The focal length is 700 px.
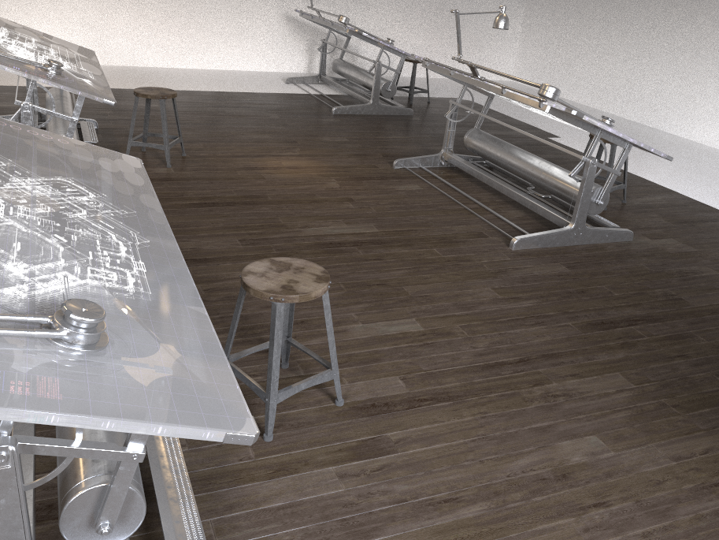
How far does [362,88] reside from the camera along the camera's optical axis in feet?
28.6

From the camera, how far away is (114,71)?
8.50 meters

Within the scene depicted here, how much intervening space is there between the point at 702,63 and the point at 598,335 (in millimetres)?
5977

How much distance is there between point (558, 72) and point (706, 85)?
264 cm

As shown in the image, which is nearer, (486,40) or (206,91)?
(206,91)

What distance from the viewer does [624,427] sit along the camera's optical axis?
272 centimetres

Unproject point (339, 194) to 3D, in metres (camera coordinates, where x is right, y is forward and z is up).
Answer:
(-0.15, 4.98, 0.54)

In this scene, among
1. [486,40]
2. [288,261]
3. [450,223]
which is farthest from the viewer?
[486,40]

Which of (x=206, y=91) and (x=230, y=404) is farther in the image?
(x=206, y=91)

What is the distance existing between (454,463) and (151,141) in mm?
4273

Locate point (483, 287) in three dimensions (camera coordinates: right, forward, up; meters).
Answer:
(0.67, 3.77, -0.09)

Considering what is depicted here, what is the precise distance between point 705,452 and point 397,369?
3.95 ft

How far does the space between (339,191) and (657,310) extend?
233cm

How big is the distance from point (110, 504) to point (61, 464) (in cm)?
16

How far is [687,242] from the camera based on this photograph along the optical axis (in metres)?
4.78

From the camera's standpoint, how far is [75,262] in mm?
1890

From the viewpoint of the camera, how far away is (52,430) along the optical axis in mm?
2382

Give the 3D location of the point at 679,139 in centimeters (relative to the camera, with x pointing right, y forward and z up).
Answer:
(377, 811, 153)

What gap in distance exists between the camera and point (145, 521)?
206cm

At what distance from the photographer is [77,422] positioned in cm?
130

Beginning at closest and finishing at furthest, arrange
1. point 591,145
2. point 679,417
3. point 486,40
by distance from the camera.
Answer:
point 679,417
point 591,145
point 486,40

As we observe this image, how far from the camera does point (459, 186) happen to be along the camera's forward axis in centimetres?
546

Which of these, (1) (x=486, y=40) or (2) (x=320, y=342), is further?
(1) (x=486, y=40)
